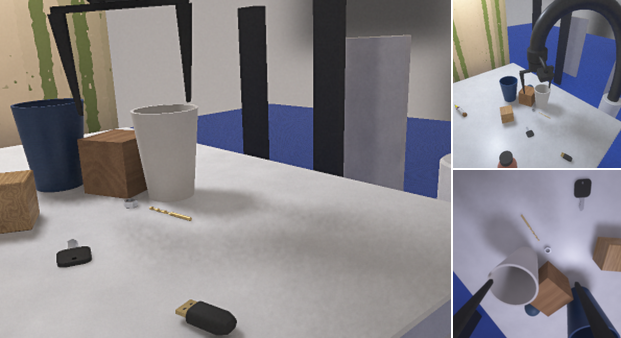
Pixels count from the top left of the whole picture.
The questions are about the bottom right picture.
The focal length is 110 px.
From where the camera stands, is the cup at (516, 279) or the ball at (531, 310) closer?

The cup.

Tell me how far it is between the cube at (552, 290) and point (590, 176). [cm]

About 19.4 cm.

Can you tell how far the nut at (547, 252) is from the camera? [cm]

About 23.2 cm.

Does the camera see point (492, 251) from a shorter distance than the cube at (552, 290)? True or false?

False.

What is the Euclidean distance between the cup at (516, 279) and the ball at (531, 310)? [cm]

About 8.8 cm.

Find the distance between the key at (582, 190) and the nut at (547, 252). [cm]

About 12.1 cm.

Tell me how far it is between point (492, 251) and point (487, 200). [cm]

About 9.8 cm.

